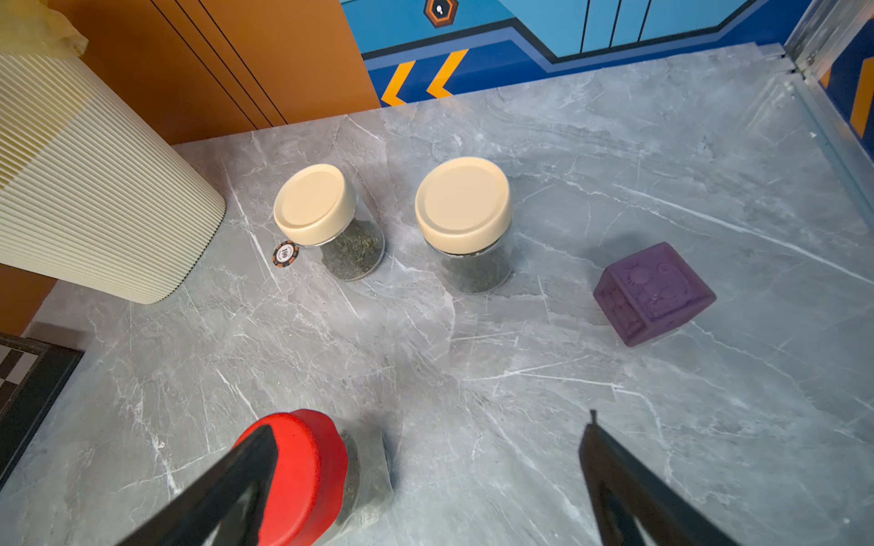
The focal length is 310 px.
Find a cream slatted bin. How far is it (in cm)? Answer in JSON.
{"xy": [110, 213], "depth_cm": 37.1}
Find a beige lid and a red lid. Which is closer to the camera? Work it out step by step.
Beige lid: pixel (462, 196), depth ≈ 25.8 cm
Red lid: pixel (305, 501), depth ≈ 16.6 cm
Depths: 16.6 < 25.8
Closer to the camera: red lid
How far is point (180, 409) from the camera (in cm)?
37.1
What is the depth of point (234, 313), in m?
0.415
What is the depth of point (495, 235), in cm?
24.8
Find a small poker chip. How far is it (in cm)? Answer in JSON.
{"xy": [280, 256], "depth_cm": 43.7}
